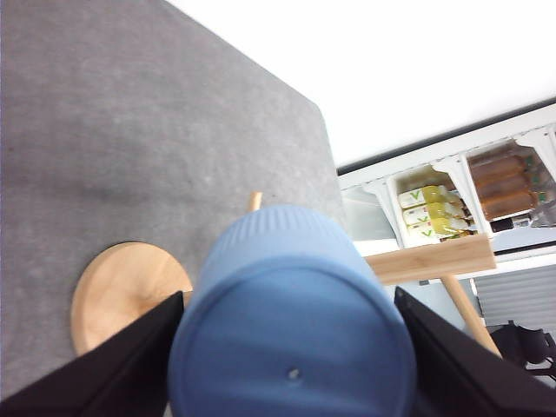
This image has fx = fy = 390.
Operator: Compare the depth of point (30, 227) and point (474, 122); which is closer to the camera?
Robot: point (30, 227)
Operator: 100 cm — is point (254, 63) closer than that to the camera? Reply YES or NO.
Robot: YES
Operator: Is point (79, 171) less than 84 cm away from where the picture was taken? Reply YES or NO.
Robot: YES
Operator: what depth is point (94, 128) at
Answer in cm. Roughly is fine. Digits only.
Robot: 44
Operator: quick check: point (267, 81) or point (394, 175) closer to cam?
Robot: point (267, 81)
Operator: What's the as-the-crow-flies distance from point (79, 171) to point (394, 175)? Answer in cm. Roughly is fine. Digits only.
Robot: 149
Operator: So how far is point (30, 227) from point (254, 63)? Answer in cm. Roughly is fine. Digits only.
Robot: 59
